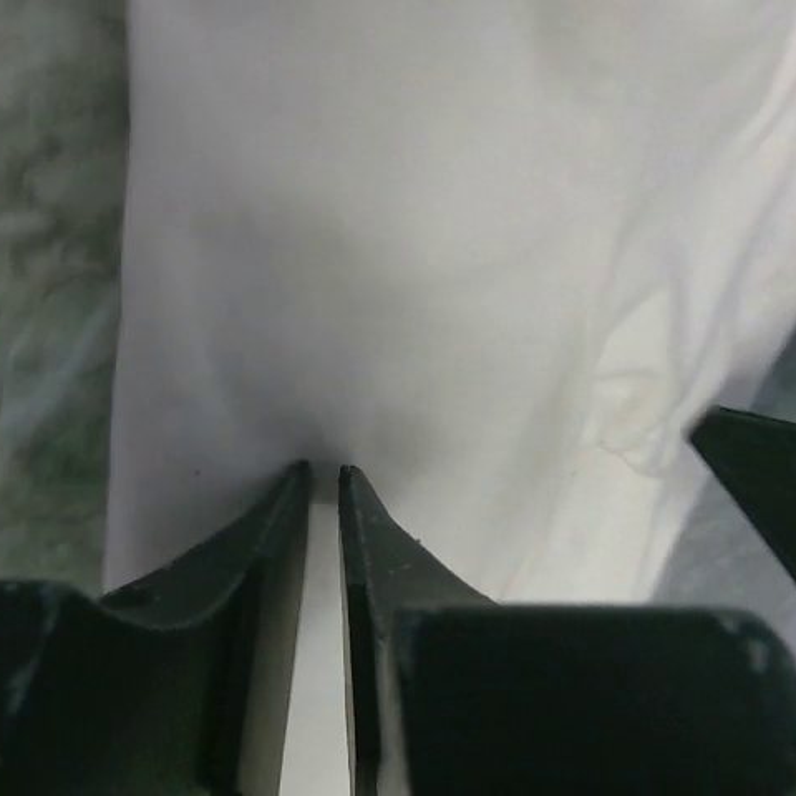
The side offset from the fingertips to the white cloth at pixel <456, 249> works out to 2.9cm to the right.
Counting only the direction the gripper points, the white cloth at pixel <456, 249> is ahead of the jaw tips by 3.0cm.
